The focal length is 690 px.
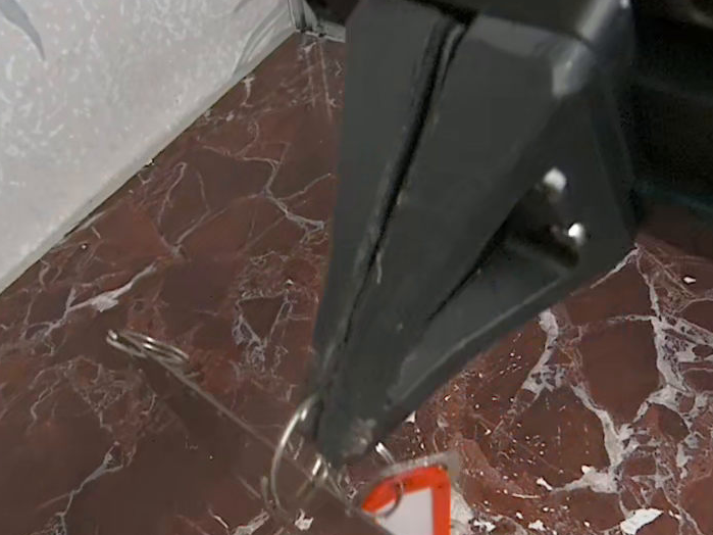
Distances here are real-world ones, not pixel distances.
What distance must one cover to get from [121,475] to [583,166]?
44.3 cm

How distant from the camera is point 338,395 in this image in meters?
0.129

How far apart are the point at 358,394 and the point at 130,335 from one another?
0.477 metres

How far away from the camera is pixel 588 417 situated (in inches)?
18.66

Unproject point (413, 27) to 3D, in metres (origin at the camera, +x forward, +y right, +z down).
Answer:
(0.123, 0.010, -0.038)

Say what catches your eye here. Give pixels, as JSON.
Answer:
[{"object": "keyring", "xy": [408, 516]}]

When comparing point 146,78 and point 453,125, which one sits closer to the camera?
point 453,125

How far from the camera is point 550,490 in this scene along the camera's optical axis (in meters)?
0.441

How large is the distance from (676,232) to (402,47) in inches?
2.72

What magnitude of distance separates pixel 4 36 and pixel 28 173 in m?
0.118

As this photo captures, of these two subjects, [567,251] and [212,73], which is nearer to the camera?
[567,251]

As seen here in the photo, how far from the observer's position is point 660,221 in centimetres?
14.7

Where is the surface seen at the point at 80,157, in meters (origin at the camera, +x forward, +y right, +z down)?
(0.714, -0.289, -0.104)

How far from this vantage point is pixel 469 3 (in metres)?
0.119

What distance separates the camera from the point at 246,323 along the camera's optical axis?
0.566 metres

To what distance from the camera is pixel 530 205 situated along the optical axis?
136 millimetres

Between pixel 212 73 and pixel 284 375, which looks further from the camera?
pixel 212 73

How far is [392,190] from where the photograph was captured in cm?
12.6
